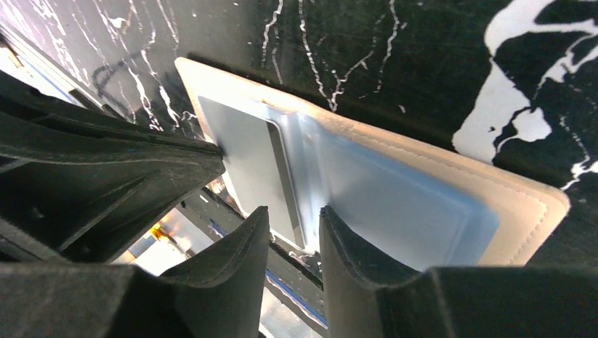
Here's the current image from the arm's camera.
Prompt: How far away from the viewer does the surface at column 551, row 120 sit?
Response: It's roughly 6.8 cm from the lens.

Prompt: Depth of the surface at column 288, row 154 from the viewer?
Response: Around 13.3 cm.

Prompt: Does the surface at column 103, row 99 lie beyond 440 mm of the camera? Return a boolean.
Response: false

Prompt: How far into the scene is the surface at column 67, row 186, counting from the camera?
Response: Roughly 12.2 cm from the viewpoint.

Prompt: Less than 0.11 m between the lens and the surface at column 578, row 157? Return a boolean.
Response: true

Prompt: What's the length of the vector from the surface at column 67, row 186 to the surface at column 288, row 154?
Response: They're about 8.8 cm apart.

